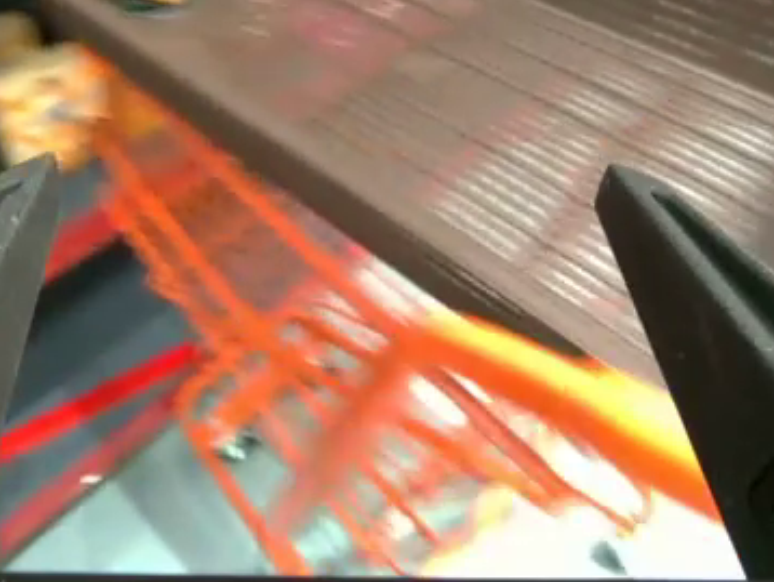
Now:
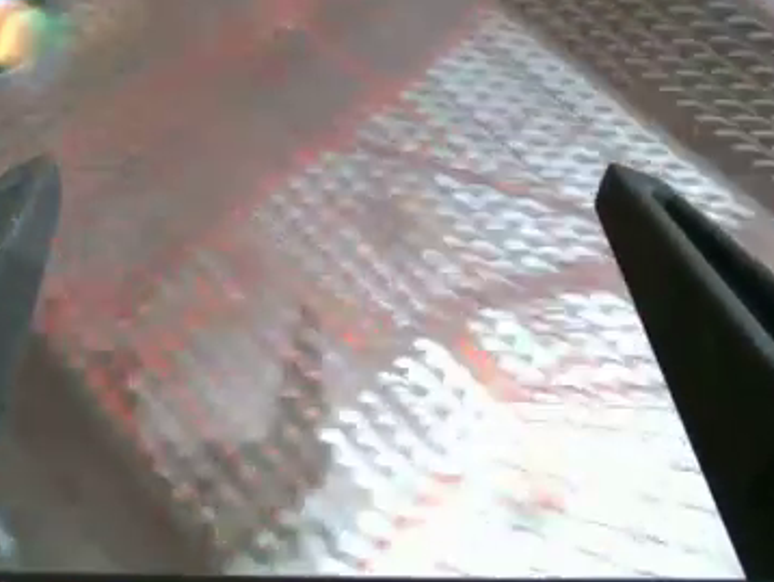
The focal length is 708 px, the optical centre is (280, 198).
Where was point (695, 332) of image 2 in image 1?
on the gripper
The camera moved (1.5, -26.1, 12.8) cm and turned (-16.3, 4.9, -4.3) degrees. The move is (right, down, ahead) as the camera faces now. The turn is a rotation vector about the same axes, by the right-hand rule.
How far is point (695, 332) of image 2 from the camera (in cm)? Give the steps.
Same point in image 1: it moves with the camera, so can't triangulate
Depth: about 9.0 cm
